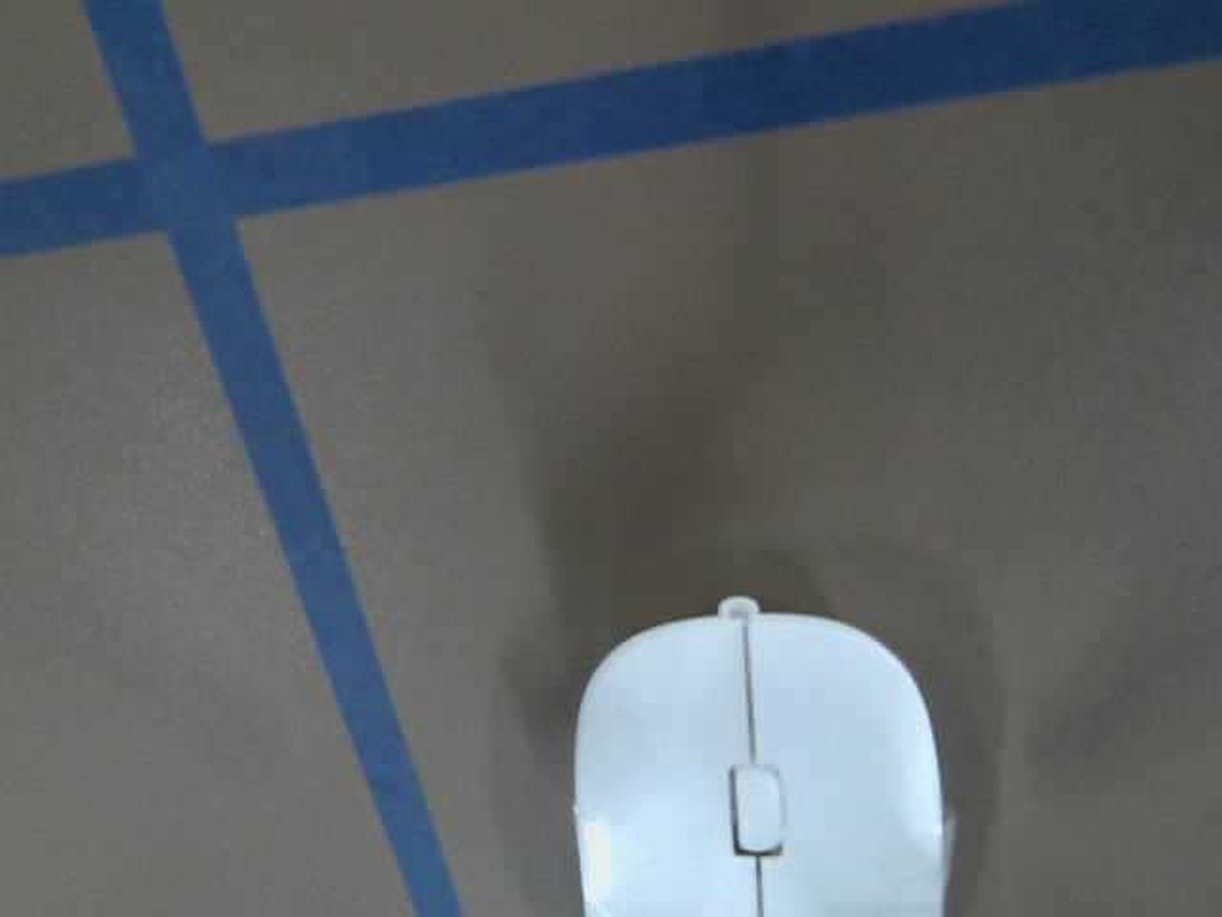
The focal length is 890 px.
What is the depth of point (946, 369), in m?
0.132
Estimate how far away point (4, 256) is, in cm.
13.1
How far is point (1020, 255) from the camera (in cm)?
12.4
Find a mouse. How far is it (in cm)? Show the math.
Position in the image: (757, 753)
Opposite edges: (575, 756), (936, 756)
Apparent size = 936 - 575 = 361 px
Real size ≈ 5.7 cm
Depth = focal length × real size / apparent size = 890 × 5.7 / 361 = 14.1 cm
